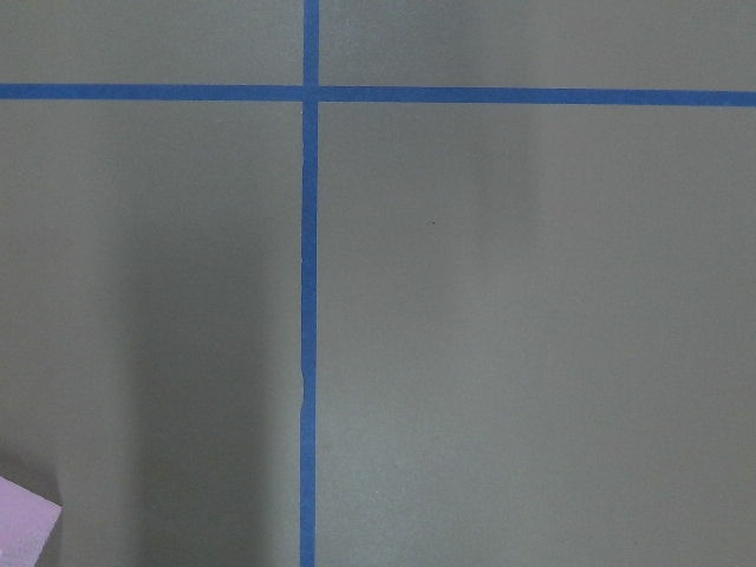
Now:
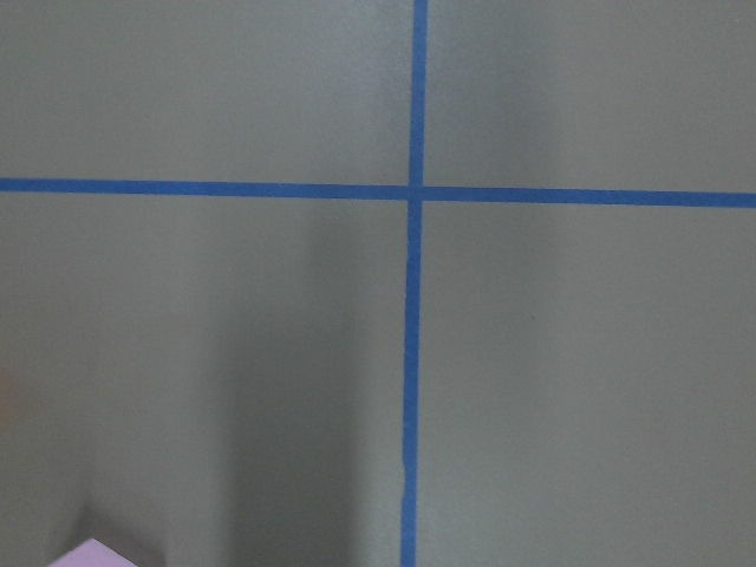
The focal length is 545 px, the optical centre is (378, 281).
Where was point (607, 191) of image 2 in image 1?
[510, 92]
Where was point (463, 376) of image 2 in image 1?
[362, 285]
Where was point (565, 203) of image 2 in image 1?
[466, 105]
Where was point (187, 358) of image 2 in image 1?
[71, 272]
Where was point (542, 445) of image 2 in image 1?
[441, 352]
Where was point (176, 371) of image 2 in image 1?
[60, 286]
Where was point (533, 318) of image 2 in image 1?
[433, 225]
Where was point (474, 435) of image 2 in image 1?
[373, 343]
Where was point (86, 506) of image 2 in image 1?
out of view
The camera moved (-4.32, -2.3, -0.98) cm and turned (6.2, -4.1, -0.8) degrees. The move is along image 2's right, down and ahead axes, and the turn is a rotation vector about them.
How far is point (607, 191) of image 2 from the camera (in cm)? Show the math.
In image 1: (510, 92)
Lens distortion: small
Corrected for the turn = (510, 92) rotated by (-6.2, 4.1, 0.8) degrees = (550, 155)
Parallax in x = 550 - 607 = -57 px
Pixels from centre = 550 - 378 = 172 px
Depth = (focal length * move right - pixels from centre * move ahead) / parallax = (545 * (-4.32) - 172 * (-0.98)) / (-57) = (-2354.4 - (-168.56)) / (-57) = -2185.84 / (-57) = 38.3 cm
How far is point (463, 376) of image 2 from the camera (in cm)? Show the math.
In image 1: (362, 285)
Lens distortion: small
Corrected for the turn = (362, 285) rotated by (-6.2, 4.1, 0.8) degrees = (401, 344)
Parallax in x = 401 - 463 = -62 px
Pixels from centre = 401 - 378 = 23 px
Depth = (focal length * move right - pixels from centre * move ahead) / parallax = (545 * (-4.32) - 23 * (-0.98)) / (-62) = (-2354.4 - (-22.54)) / (-62) = -2331.86 / (-62) = 37.6 cm
